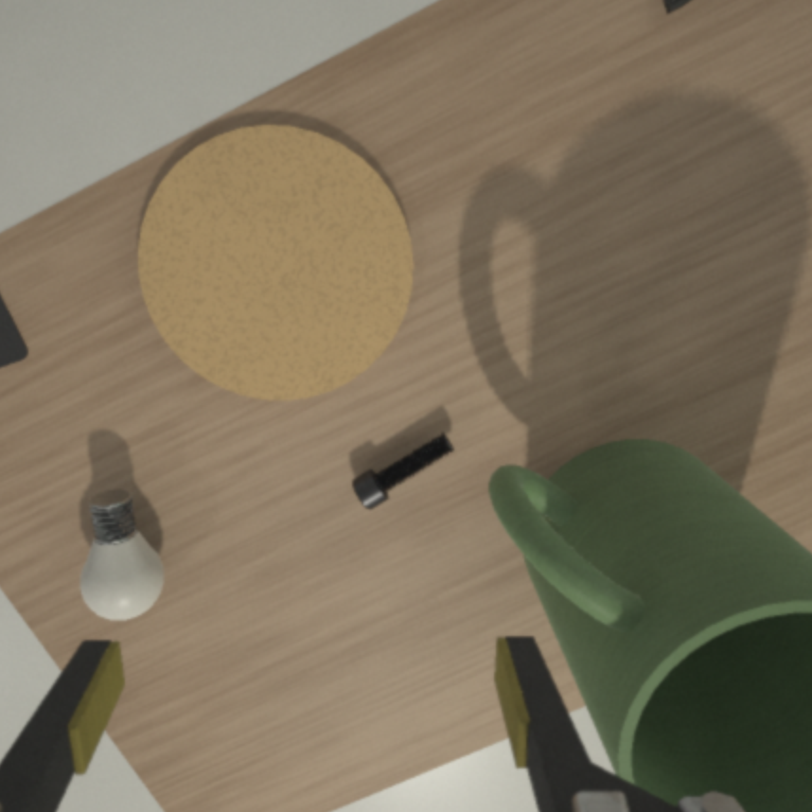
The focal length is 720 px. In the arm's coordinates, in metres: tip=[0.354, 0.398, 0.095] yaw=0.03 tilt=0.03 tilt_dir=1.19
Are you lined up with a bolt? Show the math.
Bolt: at (398, 472)
Going straight down, the gripper lands at: (330, 426)
Offset right in the picture ≈ 0.024 m
Offset up in the picture ≈ -0.014 m
Picture right, in the arm's axes = (cos(yaw), sin(yaw)) = (cos(0.03), sin(0.03)) = (1.000, 0.030)
Picture up, in the arm's axes = (-sin(yaw), cos(yaw)) = (-0.030, 1.000)
Move = offset right × picture right + offset up × picture up = 0.024 × (1.000, 0.030) + (-0.014) × (-0.030, 1.000) = (0.024, -0.013) m
New position = tip + move = (0.354, 0.398) + (0.024, -0.013) = (0.378, 0.385) m
Distance to move = √(0.024² + (-0.013)²) = 0.027 m
Lined up (within 0.02 m)? 0.027 ≥ 0.02, so no
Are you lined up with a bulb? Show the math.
Bulb: at (120, 561)
Going straight down, the gripper lands at: (330, 426)
Offset right in the picture ≈ -0.069 m
Offset up in the picture ≈ -0.039 m
Picture right, in the arm's axes = (cos(yaw), sin(yaw)) = (cos(0.03), sin(0.03)) = (1.000, 0.030)
Picture up, in the arm's axes = (-sin(yaw), cos(yaw)) = (-0.030, 1.000)
Move = offset right × picture right + offset up × picture up = -0.069 × (1.000, 0.030) + (-0.039) × (-0.030, 1.000) = (-0.068, -0.041) m
New position = tip + move = (0.354, 0.398) + (-0.068, -0.041) = (0.286, 0.357) m
Distance to move = √((-0.068)² + (-0.041)²) = 0.079 m
Lined up (within 0.02 m)? 0.079 ≥ 0.02, so no
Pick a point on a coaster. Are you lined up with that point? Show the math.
Coaster: at (275, 262)
Going straight down, the gripper lands at: (330, 426)
Offset right in the picture ≈ -0.016 m
Offset up in the picture ≈ 0.058 m
Picture right, in the arm's axes = (cos(yaw), sin(yaw)) = (cos(0.03), sin(0.03)) = (1.000, 0.030)
Picture up, in the arm's axes = (-sin(yaw), cos(yaw)) = (-0.030, 1.000)
Move = offset right × picture right + offset up × picture up = -0.016 × (1.000, 0.030) + 0.058 × (-0.030, 1.000) = (-0.018, 0.058) m
New position = tip + move = (0.354, 0.398) + (-0.018, 0.058) = (0.336, 0.456) m
Distance to move = √((-0.018)² + 0.058²) = 0.061 m
Lined up (within 0.02 m)? 0.061 ≥ 0.02, so no
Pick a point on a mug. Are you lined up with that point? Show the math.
Mug: at (754, 689)
Going straight down, the gripper lands at: (330, 426)
Offset right in the picture ≈ 0.132 m
Offset up in the picture ≈ -0.070 m
Picture right, in the arm's axes = (cos(yaw), sin(yaw)) = (cos(0.03), sin(0.03)) = (1.000, 0.030)
Picture up, in the arm's axes = (-sin(yaw), cos(yaw)) = (-0.030, 1.000)
Move = offset right × picture right + offset up × picture up = 0.132 × (1.000, 0.030) + (-0.070) × (-0.030, 1.000) = (0.134, -0.066) m
New position = tip + move = (0.354, 0.398) + (0.134, -0.066) = (0.488, 0.332) m
Distance to move = √(0.134² + (-0.066)²) = 0.149 m
Lined up (within 0.02 m)? 0.149 ≥ 0.02, so no
